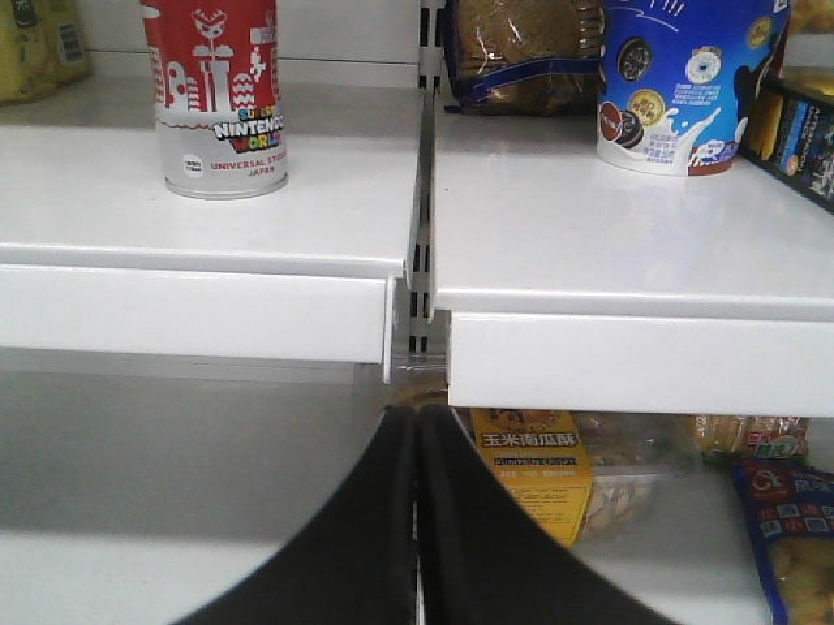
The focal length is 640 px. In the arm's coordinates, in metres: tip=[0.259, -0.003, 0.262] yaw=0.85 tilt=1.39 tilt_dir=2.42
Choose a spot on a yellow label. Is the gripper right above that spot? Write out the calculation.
Yellow label: at (531, 448)
Going straight down, the gripper lands: below the picture
Error right in the picture ≈ 0.089 m
Error up in the picture ≈ 0.230 m
Picture right, in the arm's axes = (cos(yaw), sin(yaw)) = (cos(0.85), sin(0.85)) = (0.660, 0.751)
Picture up, in the arm's axes = (-sin(yaw), cos(yaw)) = (-0.751, 0.660)
Move = error right * picture right + error up * picture up = 0.089 * (0.660, 0.751) + 0.230 * (-0.751, 0.660) = (-0.114, 0.219) m
New position = tip + move = (0.259, -0.003) + (-0.114, 0.219) = (0.145, 0.216) m
Length of the move = sqrt((-0.114)^2 + 0.219^2) = 0.247 m
Lined up (within 0.02 m)? 0.247 >= 0.02, so no
